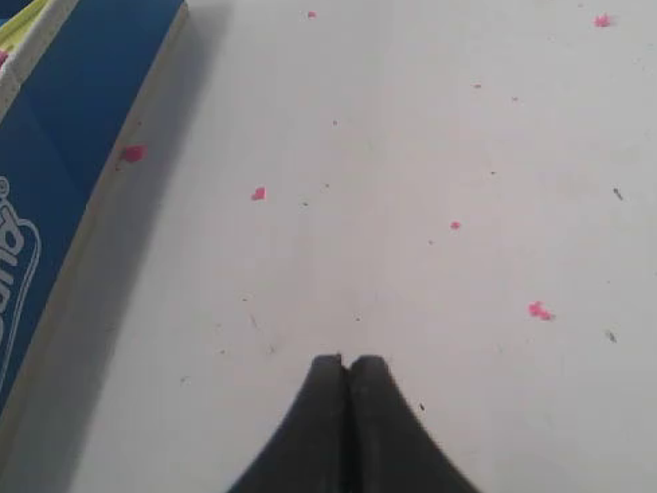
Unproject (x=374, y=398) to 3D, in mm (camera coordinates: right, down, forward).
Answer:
(7, 22, 98)

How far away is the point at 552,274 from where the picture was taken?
0.279 metres

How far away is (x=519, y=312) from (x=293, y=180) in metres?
0.134

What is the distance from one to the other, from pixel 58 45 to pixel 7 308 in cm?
12.5

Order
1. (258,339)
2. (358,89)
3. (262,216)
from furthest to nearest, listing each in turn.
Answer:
(358,89)
(262,216)
(258,339)

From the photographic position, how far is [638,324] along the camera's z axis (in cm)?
25.8

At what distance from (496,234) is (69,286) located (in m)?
0.198

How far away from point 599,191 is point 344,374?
23.9cm

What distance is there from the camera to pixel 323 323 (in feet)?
0.915

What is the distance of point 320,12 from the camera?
0.451 metres

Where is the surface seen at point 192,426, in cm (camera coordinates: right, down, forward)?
(-5.2, 6.8, 25.6)

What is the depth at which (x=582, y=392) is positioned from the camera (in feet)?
0.796

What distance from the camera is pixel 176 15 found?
0.456 meters

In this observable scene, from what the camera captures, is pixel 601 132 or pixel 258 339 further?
pixel 601 132

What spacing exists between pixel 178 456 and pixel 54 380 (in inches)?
2.71

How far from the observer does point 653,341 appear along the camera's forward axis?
0.252 meters

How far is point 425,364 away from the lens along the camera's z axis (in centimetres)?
25.9

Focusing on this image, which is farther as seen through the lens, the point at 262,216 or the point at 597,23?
the point at 597,23

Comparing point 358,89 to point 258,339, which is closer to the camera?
point 258,339

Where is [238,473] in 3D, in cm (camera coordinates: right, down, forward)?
(-3.2, 8.1, 24.0)

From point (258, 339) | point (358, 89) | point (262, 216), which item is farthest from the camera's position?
point (358, 89)

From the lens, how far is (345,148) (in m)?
0.353

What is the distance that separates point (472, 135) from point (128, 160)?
0.621 feet
